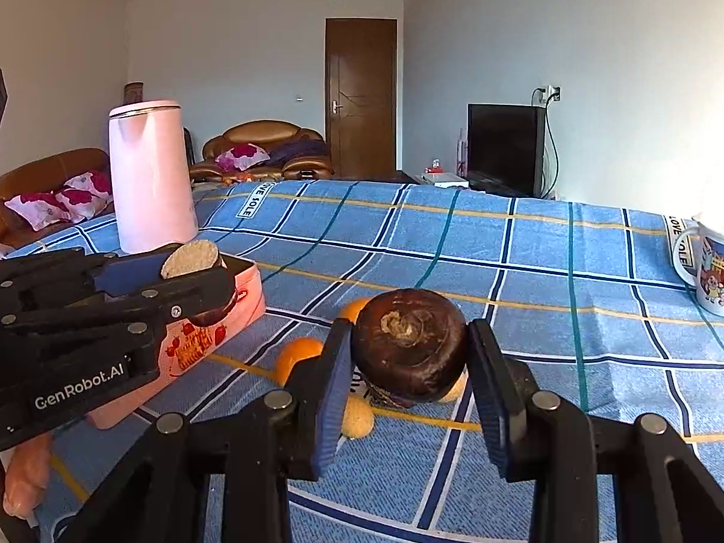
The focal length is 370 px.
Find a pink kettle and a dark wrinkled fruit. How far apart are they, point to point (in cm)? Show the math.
Pink kettle: pixel (147, 150), depth ≈ 41.0 cm
Dark wrinkled fruit: pixel (408, 346), depth ≈ 10.8 cm
Gap across the image ≈ 38.9 cm
Depth gap = 41.0 - 10.8 = 30.2 cm
Straight-line distance = √(gap across the image² + depth gap²) = √(38.9² + 30.2²) = 49.2 cm
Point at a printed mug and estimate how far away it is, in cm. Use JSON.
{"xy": [716, 292], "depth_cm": 28.4}
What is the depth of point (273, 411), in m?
0.07
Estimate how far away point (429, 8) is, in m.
3.17
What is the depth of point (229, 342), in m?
0.27
